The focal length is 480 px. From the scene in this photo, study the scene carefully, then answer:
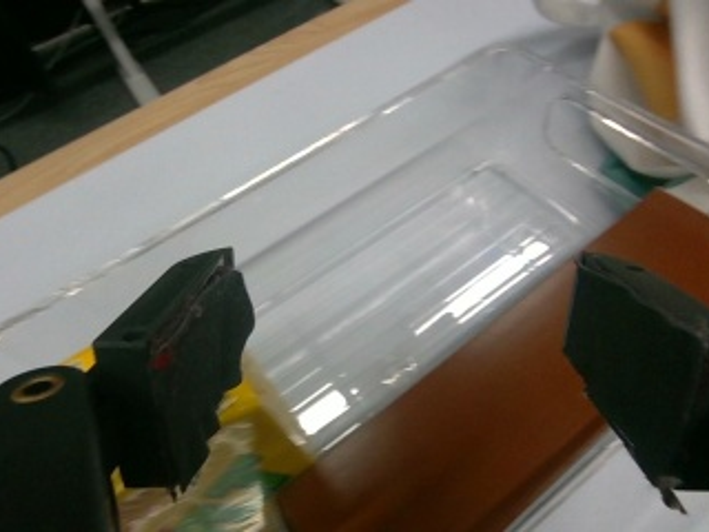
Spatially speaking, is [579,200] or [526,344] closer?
[526,344]

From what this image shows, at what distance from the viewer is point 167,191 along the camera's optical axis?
32.0 centimetres

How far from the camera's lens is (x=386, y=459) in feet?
0.475

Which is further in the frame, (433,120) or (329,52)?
(329,52)

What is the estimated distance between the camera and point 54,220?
0.320 meters

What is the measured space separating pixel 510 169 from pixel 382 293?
11.3 centimetres

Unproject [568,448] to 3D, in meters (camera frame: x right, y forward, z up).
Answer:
(0.062, 0.139, -0.053)

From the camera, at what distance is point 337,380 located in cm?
22.5

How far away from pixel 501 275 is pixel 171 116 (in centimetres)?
30.4

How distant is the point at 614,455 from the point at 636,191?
0.134 meters

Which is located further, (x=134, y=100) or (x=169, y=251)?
(x=134, y=100)

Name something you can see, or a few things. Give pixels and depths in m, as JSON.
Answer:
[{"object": "yellow packet", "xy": [260, 426], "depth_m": 0.128}]

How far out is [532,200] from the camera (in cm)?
27.1

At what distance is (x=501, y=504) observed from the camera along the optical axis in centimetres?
13.3

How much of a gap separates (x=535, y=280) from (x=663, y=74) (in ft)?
0.382

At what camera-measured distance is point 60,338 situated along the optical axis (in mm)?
264

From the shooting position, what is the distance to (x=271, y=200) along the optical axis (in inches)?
11.83

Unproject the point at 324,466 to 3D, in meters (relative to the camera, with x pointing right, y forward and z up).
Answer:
(-0.009, 0.147, -0.061)
